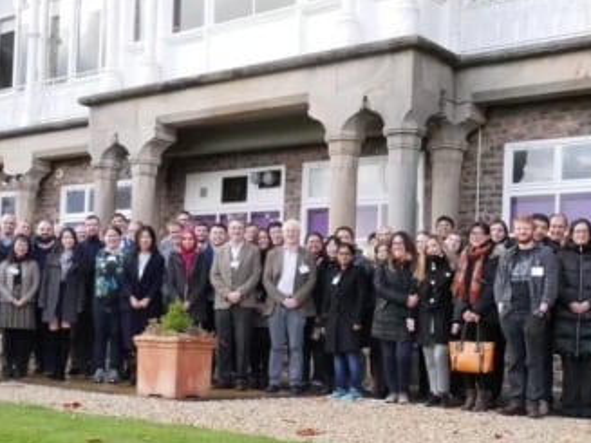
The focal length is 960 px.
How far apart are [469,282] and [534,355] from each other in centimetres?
98

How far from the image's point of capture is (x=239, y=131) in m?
16.3

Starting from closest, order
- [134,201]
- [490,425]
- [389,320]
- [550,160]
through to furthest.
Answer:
[490,425]
[389,320]
[550,160]
[134,201]

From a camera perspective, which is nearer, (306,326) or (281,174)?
(306,326)

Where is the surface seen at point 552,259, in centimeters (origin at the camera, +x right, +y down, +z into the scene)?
(244, 36, 920)

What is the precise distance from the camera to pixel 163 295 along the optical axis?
11.7 m

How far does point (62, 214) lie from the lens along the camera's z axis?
19.5m

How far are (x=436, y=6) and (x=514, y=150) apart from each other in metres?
2.26

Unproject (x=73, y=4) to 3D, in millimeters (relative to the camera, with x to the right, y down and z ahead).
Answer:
(-4537, -4412, 19890)

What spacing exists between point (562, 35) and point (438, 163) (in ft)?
7.62

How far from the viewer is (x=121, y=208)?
1913 cm

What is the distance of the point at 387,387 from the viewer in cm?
1061

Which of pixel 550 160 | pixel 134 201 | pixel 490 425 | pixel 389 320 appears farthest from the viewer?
pixel 134 201

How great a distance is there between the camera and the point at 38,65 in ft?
65.8

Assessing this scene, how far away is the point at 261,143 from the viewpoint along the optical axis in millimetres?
16071

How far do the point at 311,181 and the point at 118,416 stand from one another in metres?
8.47

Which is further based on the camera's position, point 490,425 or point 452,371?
point 452,371

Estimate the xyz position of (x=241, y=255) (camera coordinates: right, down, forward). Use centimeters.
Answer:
(-62, 39, 1097)

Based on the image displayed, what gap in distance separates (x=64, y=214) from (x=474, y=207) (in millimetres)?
9228

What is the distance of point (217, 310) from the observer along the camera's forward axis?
11134mm

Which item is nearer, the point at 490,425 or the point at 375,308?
the point at 490,425

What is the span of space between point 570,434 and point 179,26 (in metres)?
10.4

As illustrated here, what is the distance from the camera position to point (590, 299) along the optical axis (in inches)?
361
